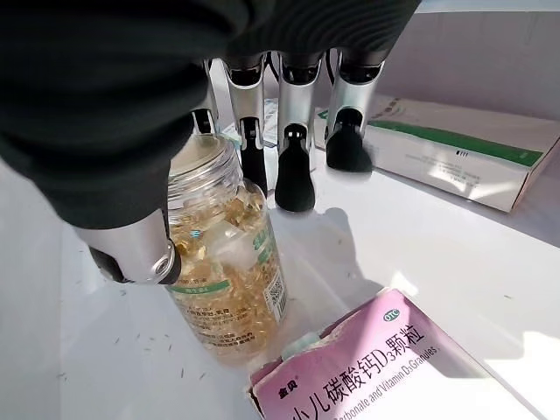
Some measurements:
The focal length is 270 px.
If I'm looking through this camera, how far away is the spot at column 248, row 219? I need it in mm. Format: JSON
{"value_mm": 120}
